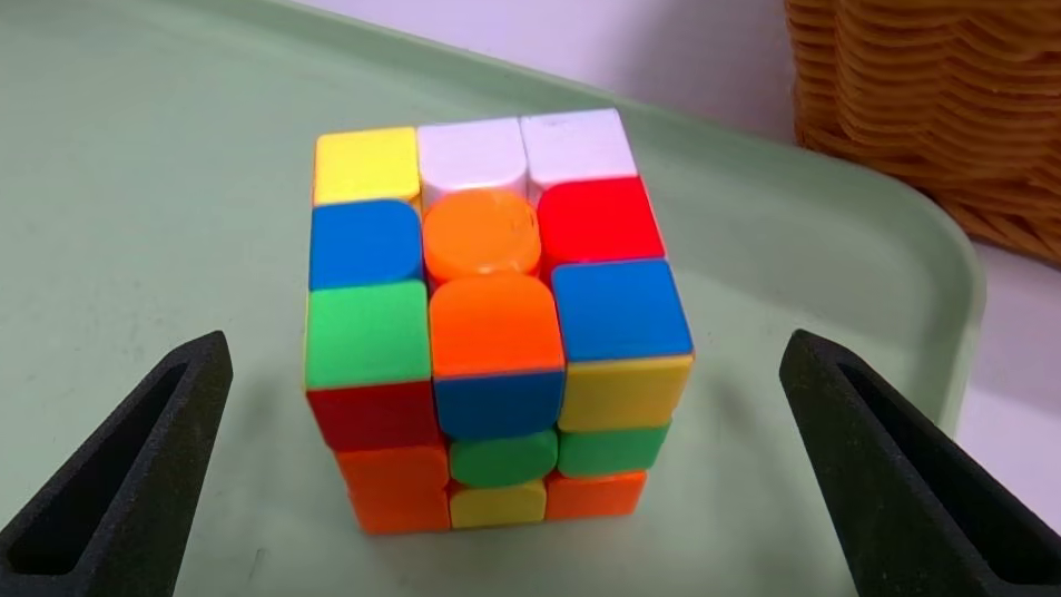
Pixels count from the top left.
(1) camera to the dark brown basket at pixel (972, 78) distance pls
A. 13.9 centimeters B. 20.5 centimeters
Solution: A.
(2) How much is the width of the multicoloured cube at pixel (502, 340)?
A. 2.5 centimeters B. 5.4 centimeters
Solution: B.
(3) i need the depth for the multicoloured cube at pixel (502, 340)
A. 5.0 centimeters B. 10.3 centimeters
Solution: B.
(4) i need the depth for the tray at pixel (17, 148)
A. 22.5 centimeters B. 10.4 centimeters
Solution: A.
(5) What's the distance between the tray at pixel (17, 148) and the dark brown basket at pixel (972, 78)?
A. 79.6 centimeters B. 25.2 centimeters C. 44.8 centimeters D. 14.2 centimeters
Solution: B.
